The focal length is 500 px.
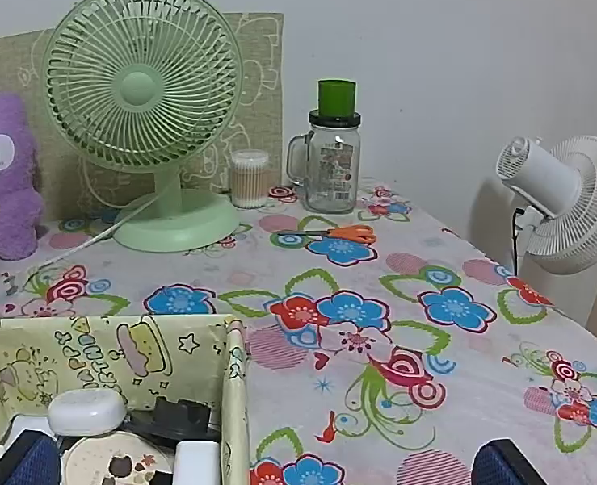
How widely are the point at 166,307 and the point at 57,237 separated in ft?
0.836

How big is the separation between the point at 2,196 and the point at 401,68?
661 mm

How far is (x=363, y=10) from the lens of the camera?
74.8 centimetres

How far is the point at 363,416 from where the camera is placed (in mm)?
361

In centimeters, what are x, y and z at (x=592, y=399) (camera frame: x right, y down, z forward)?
(26.8, 13.3, 37.5)

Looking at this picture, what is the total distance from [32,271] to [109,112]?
0.743ft

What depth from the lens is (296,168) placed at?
726 millimetres

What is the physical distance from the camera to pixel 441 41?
82.4cm

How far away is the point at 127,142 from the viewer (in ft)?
1.633

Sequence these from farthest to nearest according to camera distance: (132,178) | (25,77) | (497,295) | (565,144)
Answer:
1. (565,144)
2. (132,178)
3. (25,77)
4. (497,295)

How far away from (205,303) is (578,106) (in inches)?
40.00

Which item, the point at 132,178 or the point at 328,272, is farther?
the point at 132,178

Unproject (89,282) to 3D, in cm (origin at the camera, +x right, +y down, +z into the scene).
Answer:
(-23.7, 4.2, 52.7)

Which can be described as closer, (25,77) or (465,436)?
(465,436)

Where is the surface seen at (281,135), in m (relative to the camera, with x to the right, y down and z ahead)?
(-0.026, -0.172, 0.787)

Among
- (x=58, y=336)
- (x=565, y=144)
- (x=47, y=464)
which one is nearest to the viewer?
(x=47, y=464)

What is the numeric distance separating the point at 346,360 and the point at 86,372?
0.213m

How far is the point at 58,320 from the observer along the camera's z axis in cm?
29.7

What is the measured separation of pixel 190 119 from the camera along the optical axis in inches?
19.77

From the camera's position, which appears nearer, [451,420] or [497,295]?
[451,420]

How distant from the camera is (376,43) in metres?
0.782

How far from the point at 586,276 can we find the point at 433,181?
2.361ft

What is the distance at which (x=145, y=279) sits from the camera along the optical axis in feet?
1.755
